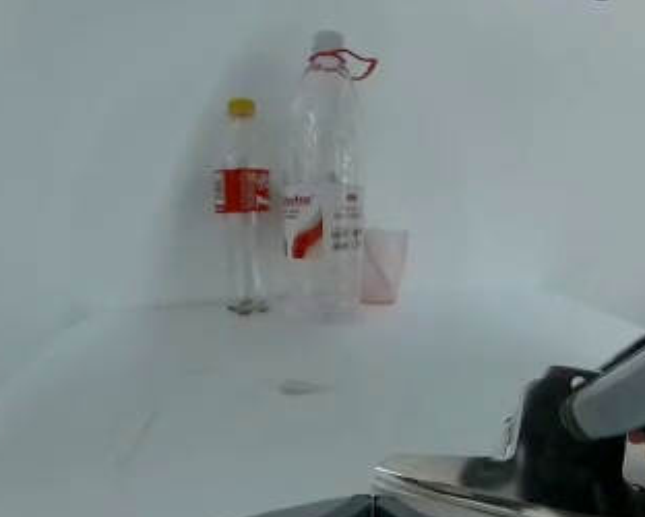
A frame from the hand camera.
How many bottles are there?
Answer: There are two bottles.
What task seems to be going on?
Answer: Picking up or sorting empty containers
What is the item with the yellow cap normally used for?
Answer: Holding a drink
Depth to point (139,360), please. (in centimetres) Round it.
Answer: 27 centimetres or so.
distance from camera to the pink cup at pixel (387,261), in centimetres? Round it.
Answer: Roughly 42 centimetres from the viewpoint.
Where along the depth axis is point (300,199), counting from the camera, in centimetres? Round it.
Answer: It's 34 centimetres away.
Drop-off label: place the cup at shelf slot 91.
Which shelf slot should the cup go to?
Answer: Slot 91
